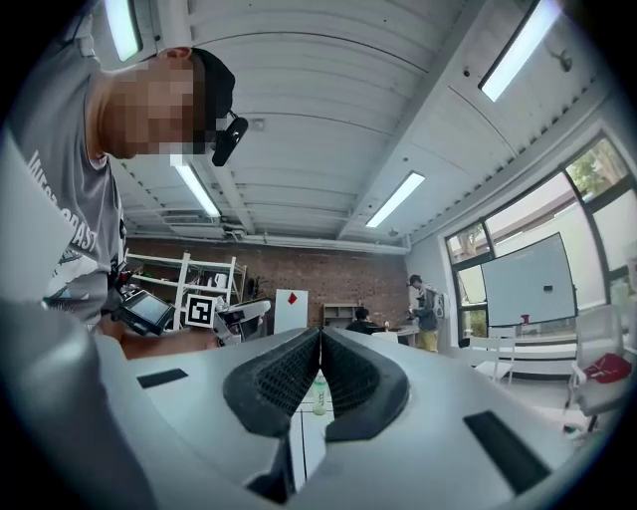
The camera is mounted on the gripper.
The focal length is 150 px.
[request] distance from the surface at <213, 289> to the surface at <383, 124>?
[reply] Roughly 3.23 meters.
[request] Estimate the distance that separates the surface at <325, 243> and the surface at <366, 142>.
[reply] Around 1.96 meters.
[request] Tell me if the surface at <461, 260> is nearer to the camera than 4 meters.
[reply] yes
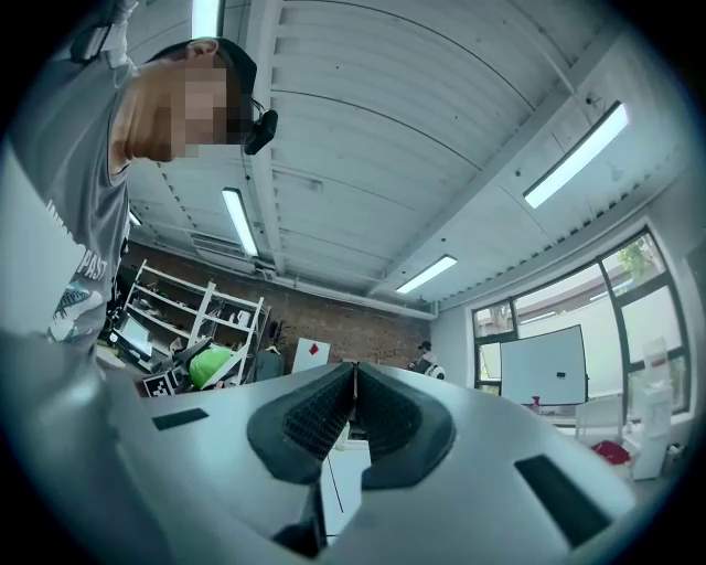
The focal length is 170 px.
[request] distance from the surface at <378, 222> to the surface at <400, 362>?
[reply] Roughly 3.04 meters.
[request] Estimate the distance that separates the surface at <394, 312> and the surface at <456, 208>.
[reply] Around 2.88 meters.
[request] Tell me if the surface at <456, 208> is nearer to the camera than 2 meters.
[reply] yes
